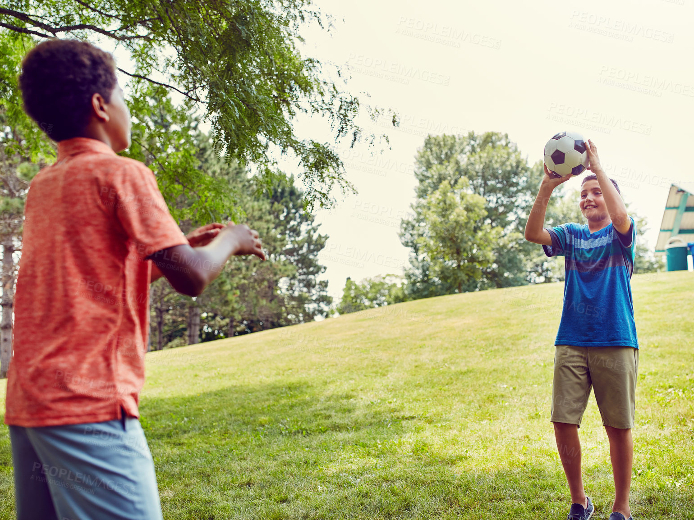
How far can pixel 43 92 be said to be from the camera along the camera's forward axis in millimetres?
1530

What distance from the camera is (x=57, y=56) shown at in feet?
4.99

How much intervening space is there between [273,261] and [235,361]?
62.2 feet

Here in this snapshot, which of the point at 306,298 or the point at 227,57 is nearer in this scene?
the point at 227,57

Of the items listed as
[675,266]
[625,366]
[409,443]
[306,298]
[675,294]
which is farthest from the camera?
[306,298]

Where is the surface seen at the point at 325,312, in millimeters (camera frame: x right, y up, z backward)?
(-1768, -4375, -42498)

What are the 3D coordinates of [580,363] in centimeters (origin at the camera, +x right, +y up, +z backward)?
(160, -71, -343)

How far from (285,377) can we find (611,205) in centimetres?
907

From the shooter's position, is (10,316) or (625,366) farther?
(10,316)

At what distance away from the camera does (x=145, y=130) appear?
8.87 metres

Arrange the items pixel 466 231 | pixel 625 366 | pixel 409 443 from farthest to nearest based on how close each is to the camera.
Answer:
pixel 466 231 > pixel 409 443 > pixel 625 366

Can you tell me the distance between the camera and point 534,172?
44645 millimetres

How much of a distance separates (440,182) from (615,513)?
41.1m

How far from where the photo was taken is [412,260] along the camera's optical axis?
41802mm

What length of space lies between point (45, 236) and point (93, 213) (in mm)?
172

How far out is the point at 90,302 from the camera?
145 centimetres

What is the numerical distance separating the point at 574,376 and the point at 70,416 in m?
3.11

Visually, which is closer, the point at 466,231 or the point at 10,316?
the point at 10,316

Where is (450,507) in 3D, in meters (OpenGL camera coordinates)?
(0.82, -1.96, -3.99)

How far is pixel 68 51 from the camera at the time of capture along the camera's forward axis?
5.01ft

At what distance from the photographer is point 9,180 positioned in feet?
66.8

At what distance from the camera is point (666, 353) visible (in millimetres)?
8967

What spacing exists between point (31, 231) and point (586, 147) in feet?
10.6
